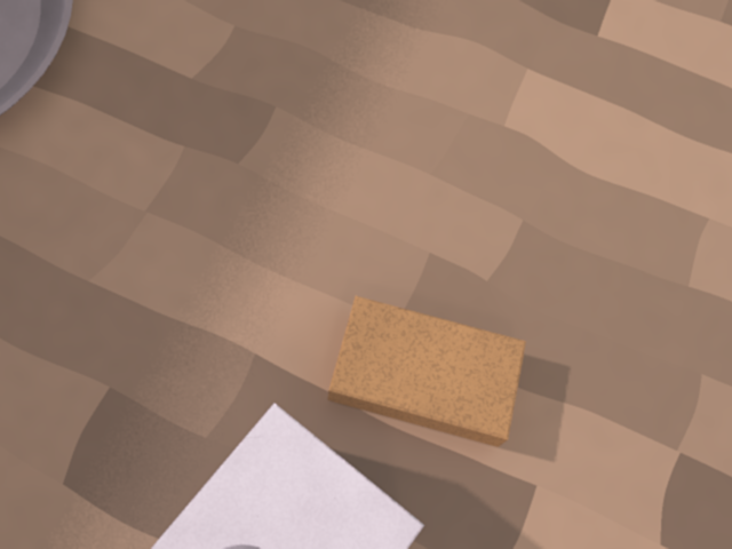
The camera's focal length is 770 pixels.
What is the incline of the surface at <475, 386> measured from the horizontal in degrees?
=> 0 deg
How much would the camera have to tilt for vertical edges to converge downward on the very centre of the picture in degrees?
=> 23 deg
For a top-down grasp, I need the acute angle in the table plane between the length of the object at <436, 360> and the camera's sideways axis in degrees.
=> 14 deg
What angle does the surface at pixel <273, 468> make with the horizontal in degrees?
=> 0 deg
